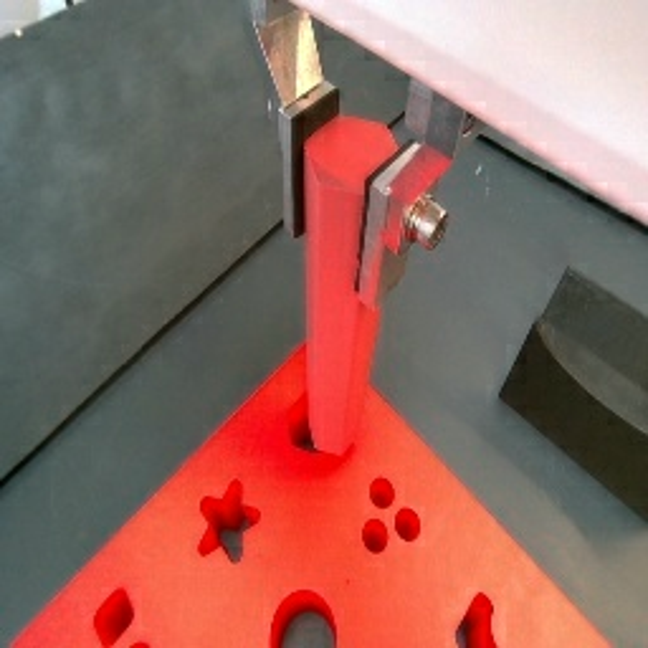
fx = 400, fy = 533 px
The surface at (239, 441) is 4.9cm above the table.
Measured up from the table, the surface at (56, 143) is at 11.5cm.
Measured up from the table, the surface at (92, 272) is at 5.6cm.
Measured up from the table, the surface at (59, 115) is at 12.5cm.
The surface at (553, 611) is 5.0cm above the table.
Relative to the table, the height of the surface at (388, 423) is 5.0cm.
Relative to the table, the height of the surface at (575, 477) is 0.0cm.
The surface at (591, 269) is 0.0cm above the table.
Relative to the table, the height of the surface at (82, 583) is 4.9cm.
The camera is 28.9cm above the table.
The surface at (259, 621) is 5.0cm above the table.
